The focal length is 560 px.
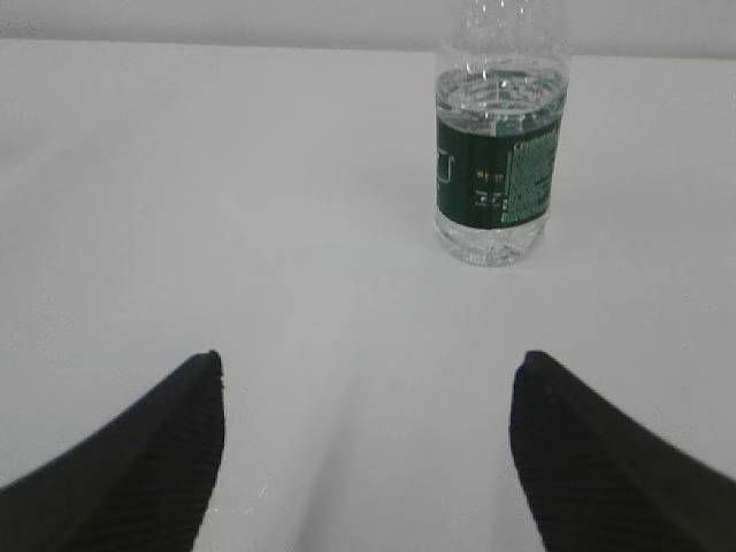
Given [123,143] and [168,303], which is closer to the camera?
[168,303]

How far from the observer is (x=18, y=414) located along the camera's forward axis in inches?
9.79

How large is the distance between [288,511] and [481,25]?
20.8cm

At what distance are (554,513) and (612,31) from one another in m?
0.51

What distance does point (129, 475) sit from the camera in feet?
0.25

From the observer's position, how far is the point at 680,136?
389 millimetres

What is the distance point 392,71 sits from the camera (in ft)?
1.64

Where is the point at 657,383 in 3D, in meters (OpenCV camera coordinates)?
(0.120, 0.054, 0.238)

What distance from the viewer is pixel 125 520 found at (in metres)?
0.07

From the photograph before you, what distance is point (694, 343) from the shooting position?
0.829 feet

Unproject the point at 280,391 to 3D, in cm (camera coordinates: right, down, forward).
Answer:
(-4.0, 6.1, 24.9)

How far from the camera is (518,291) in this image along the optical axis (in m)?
0.29

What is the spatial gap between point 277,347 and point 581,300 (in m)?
0.15

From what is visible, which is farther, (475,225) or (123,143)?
(123,143)

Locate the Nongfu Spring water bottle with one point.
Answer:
(500, 148)

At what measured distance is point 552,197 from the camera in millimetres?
348

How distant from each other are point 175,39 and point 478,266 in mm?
482
